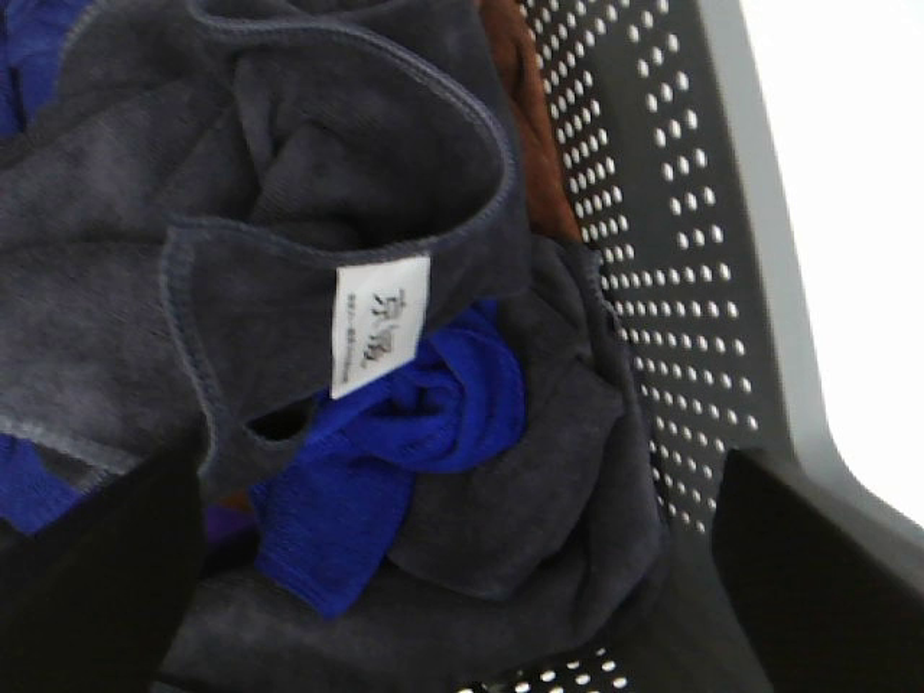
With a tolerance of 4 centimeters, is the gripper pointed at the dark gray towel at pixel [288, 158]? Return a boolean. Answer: False
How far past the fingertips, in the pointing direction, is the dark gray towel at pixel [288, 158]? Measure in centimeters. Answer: 10.7 centimeters
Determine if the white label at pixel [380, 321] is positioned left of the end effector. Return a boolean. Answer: True
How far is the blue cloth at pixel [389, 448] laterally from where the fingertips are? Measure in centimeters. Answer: Left: 2.3 centimeters
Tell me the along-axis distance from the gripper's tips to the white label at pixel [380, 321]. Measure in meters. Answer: 0.066 meters
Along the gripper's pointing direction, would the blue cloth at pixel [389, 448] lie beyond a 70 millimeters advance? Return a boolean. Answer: True
